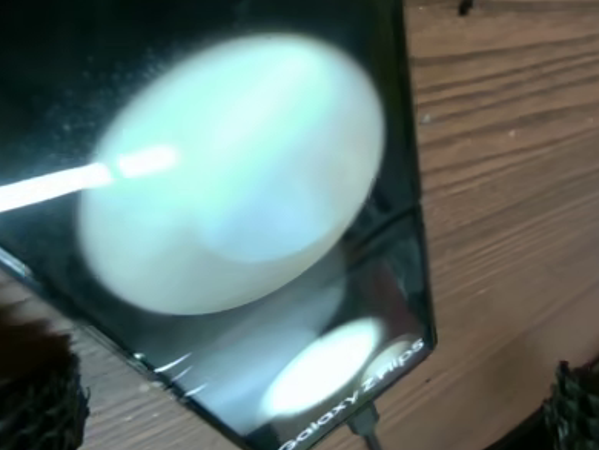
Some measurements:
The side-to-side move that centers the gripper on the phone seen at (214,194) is 1.8 cm to the left.
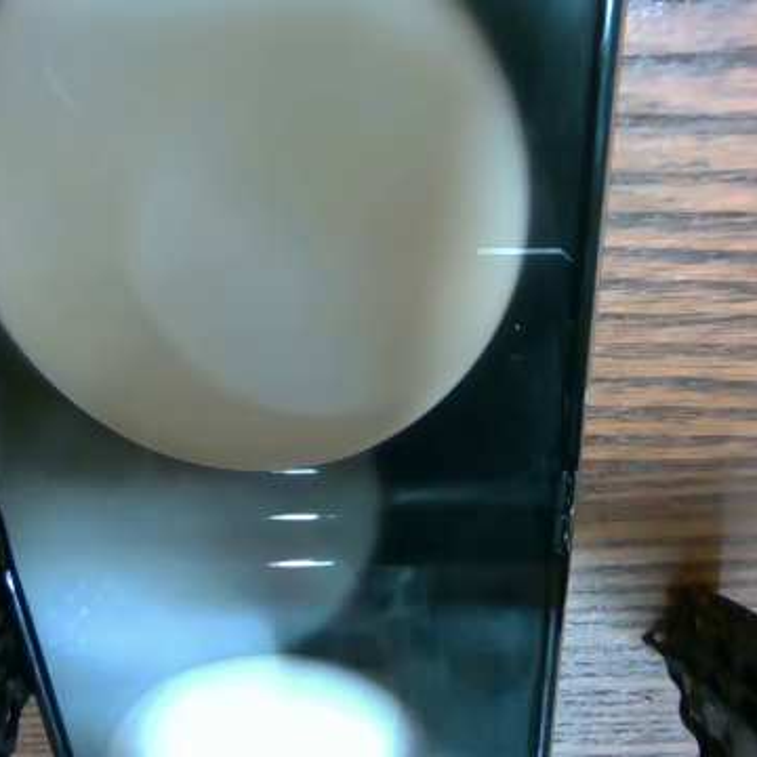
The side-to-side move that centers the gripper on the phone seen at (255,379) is 1.1 cm to the left.
